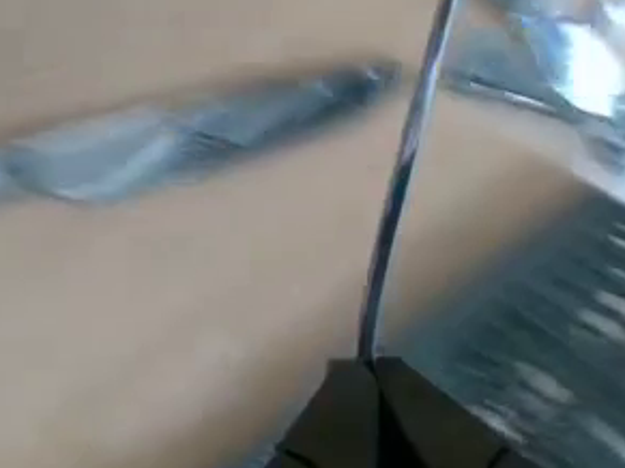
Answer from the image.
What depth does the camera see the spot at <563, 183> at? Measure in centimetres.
30.5

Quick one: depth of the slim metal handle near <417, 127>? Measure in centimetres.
21.9

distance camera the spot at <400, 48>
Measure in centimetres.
20.5

